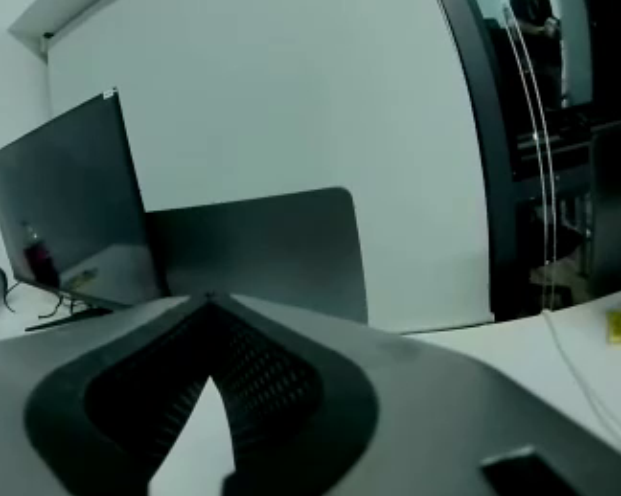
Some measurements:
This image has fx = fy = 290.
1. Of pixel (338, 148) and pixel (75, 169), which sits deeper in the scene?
pixel (338, 148)
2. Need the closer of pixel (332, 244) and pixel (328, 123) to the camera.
pixel (332, 244)
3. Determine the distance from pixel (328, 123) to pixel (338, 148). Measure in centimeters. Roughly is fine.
around 6 cm
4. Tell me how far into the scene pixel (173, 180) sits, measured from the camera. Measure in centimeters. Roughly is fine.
around 70 cm
